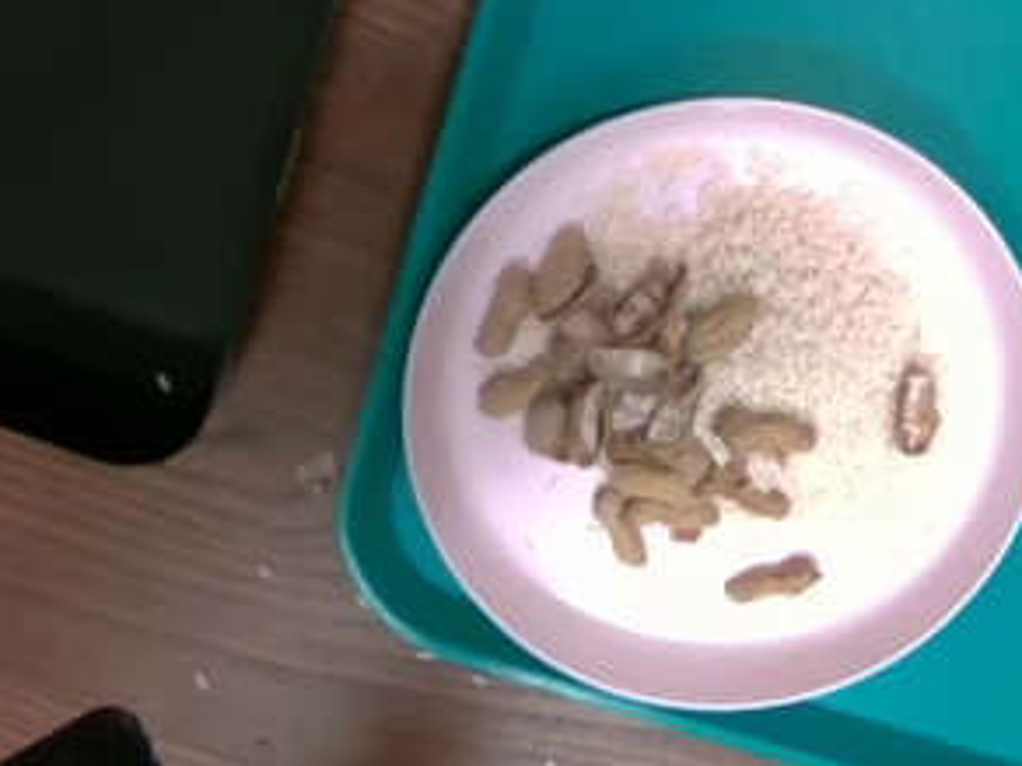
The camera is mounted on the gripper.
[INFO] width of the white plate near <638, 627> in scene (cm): 18.7
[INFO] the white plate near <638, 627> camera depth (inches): 14.3
